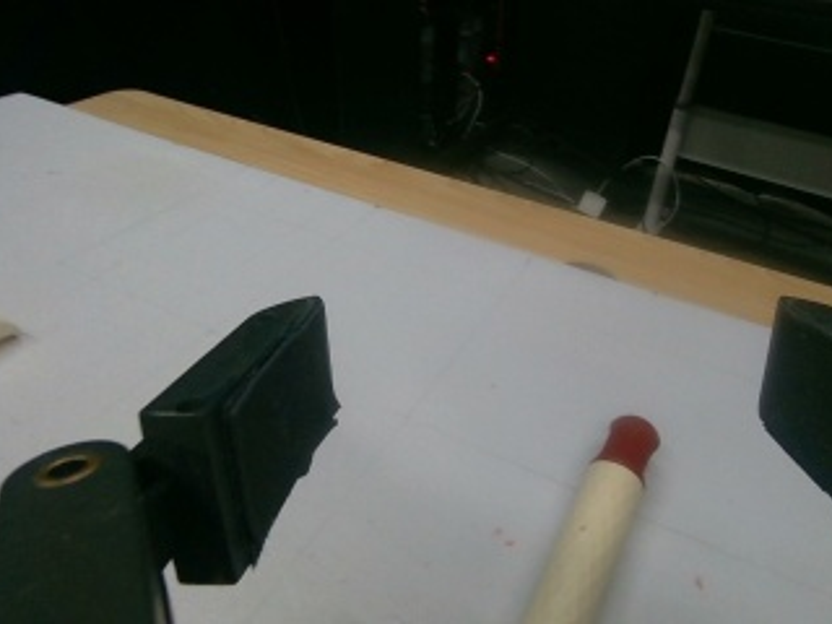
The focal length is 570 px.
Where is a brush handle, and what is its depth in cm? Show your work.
Location: (609, 492)
Edge pixels: (570, 514), (625, 538)
Span in the image = sqrt((625 - 570)^2 + (538 - 514)^2) = 60 px
Actual span ≈ 2.1 cm
Distance = focal length * actual span / span in the image = 570 * 2.1 / 60 = 19.9 cm
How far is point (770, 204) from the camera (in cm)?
174.1
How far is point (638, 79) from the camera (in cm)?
153.2
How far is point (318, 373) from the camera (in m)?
0.09
